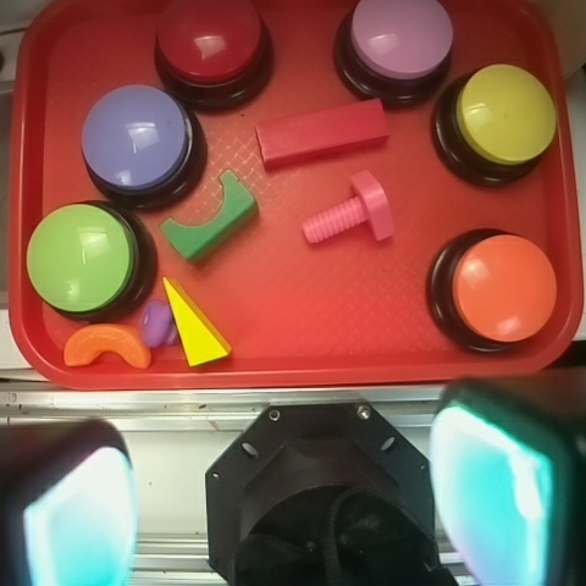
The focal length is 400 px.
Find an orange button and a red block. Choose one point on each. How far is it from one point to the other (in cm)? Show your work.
Orange button: pixel (504, 286), depth ≈ 25.9 cm
Red block: pixel (296, 139), depth ≈ 28.1 cm
Offset in the image plane ≈ 17.1 cm
Depth offset = 28.1 - 25.9 = 2.2 cm
Straight-line distance = √(offset in the image plane² + depth offset²) = √(17.1² + 2.2²) = 17.2 cm
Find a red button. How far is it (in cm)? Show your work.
Position in the image: (209, 39)
Edge pixels: (158, 42), (259, 42)
Span in the image = 259 - 158 = 101 px
Actual span ≈ 7.0 cm
Distance from the camera = focal length · actual span / span in the image = 400 · 7.0 / 101 = 27.7 cm
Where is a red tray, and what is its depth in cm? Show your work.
Position in the image: (331, 311)
Edge pixels: (11, 194), (575, 194)
Span in the image = 575 - 11 = 564 px
Actual span ≈ 41.1 cm
Distance from the camera = focal length · actual span / span in the image = 400 · 41.1 / 564 = 29.1 cm
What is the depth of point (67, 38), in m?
0.295
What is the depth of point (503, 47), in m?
0.295
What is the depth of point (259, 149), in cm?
29.4
